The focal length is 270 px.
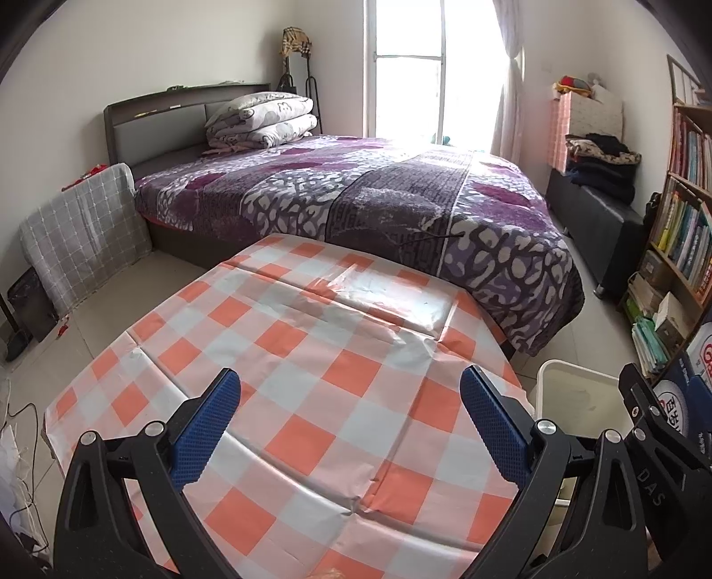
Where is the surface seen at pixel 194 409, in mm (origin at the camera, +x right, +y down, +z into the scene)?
(-52, 38, 74)

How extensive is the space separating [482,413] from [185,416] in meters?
0.104

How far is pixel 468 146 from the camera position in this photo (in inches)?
81.83

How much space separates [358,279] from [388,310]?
95mm

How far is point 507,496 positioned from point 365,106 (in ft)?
9.197

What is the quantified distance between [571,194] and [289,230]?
1.693m

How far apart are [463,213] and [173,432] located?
0.572 m

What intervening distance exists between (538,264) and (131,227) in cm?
155.5

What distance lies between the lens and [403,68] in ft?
6.061

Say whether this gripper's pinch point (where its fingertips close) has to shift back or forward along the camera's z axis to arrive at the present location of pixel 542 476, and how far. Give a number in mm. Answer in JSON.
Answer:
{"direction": "back", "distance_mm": 87}

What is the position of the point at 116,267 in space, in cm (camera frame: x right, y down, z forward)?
(-115.0, -13.8, 97.6)

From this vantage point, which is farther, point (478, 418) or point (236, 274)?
point (236, 274)

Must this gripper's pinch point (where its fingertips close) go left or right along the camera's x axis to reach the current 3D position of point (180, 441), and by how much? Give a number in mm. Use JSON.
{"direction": "left", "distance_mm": 49}

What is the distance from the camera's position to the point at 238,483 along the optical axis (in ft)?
0.685

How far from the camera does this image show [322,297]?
0.424 m

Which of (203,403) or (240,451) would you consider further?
(240,451)

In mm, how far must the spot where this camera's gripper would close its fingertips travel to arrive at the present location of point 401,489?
178

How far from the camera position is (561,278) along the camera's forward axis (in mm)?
417

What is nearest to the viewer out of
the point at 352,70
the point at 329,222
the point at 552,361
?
the point at 552,361

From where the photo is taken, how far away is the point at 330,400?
296 millimetres

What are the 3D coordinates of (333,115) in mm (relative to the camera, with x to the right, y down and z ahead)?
(-175, -1795, 2313)

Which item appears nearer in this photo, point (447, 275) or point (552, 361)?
point (552, 361)

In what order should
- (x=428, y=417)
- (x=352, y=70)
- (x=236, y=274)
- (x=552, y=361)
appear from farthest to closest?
(x=352, y=70) → (x=236, y=274) → (x=552, y=361) → (x=428, y=417)

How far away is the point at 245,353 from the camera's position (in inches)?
13.62

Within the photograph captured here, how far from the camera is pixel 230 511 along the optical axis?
7.20 inches

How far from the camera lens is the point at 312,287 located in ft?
1.449

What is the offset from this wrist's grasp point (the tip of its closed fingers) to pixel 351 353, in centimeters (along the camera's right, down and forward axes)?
(0.2, 4.0, 21.9)
